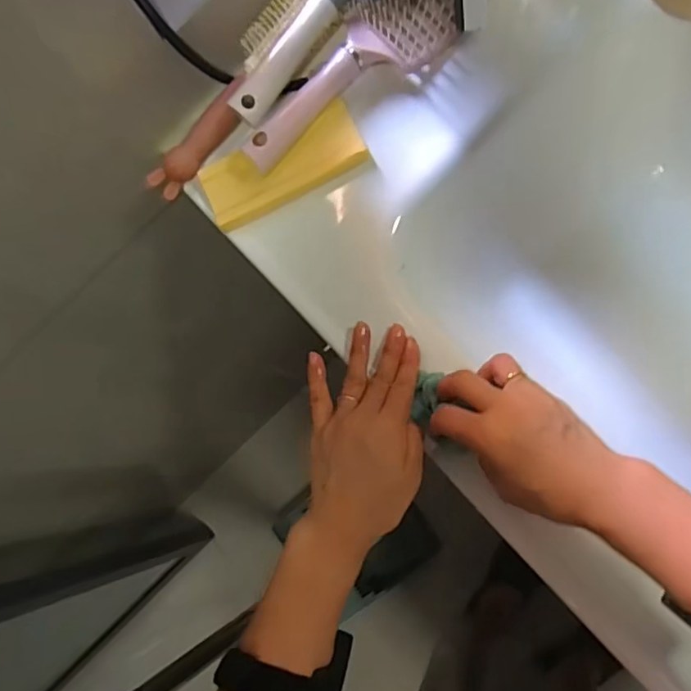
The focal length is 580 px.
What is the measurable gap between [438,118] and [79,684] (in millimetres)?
1326

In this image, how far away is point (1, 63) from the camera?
2.569ft

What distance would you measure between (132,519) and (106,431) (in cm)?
23.4

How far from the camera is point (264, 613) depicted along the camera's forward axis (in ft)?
1.147

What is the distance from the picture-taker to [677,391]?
504 millimetres

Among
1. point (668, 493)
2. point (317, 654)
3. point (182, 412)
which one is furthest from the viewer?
point (182, 412)

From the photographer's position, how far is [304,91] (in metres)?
0.466

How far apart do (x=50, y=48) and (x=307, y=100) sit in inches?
20.39

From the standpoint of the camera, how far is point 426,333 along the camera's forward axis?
1.576 feet

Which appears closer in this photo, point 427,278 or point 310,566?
point 310,566

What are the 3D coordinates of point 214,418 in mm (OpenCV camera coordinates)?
(-260, 151, 1191)

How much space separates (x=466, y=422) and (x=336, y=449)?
9.3 centimetres

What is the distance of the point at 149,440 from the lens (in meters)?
1.090

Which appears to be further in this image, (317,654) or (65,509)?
(65,509)

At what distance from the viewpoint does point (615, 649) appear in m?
0.372

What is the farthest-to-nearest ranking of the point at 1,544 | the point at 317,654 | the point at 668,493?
the point at 1,544, the point at 317,654, the point at 668,493

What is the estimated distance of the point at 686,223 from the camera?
19.87 inches

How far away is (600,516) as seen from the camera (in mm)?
310

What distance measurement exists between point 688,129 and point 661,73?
2.06 inches

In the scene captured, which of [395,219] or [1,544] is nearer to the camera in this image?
[395,219]

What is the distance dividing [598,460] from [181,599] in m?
1.185

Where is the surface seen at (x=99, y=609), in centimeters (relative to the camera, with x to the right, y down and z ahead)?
(-64.7, 70.2, 154.5)

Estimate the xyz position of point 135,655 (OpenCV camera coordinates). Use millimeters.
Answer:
(-447, 665, 1233)
